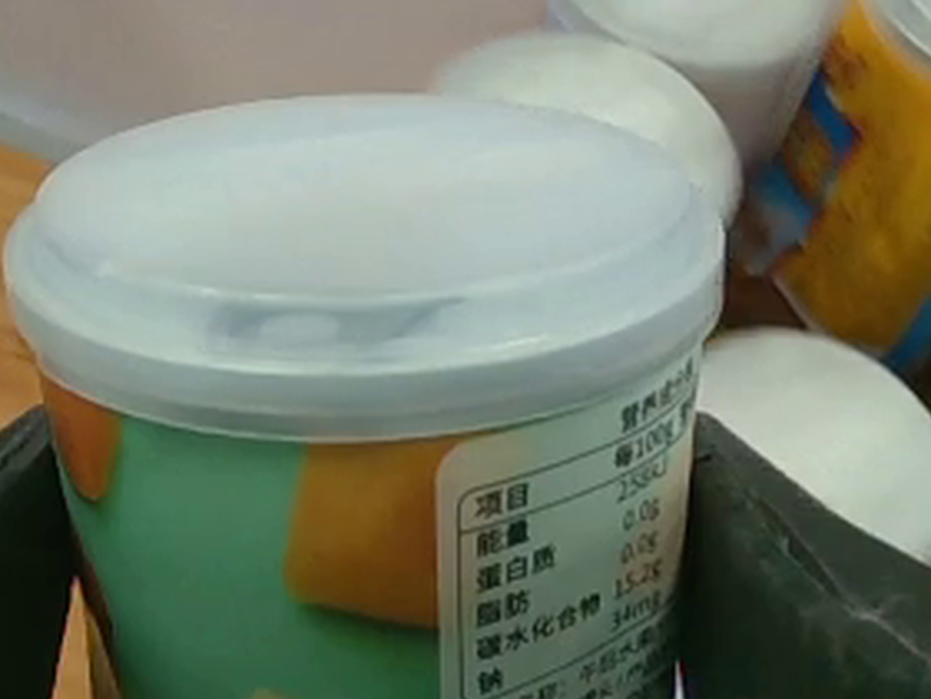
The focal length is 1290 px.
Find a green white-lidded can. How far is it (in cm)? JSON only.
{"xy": [362, 342], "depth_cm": 9.4}
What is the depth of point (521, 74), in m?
0.273
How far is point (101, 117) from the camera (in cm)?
86.6
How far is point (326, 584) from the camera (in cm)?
10.1
